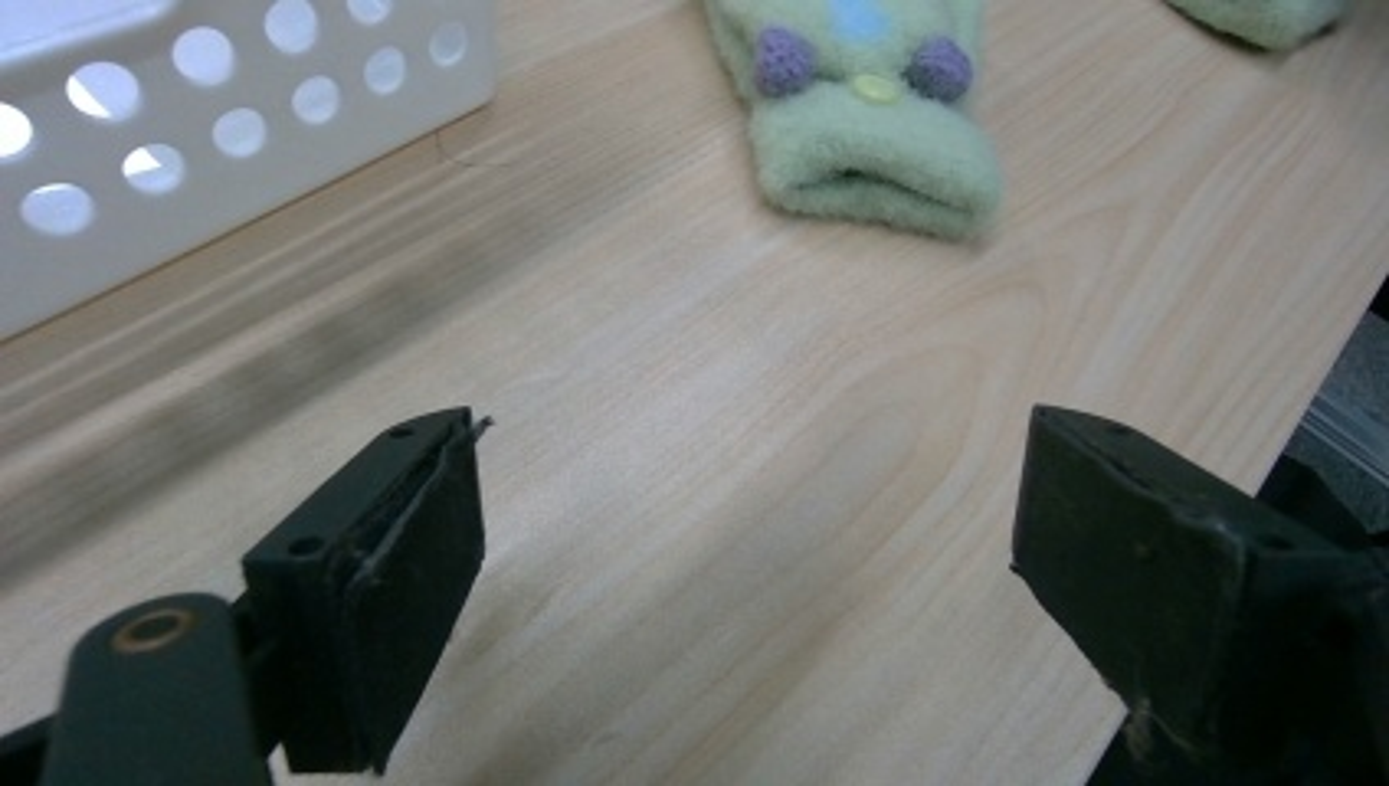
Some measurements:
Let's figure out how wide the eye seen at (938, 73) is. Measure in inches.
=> 0.6 inches.
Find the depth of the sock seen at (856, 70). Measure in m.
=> 0.173 meters.
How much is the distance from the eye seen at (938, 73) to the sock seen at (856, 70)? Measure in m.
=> 0.021 meters.
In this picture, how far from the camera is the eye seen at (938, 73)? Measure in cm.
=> 17.5 centimeters.
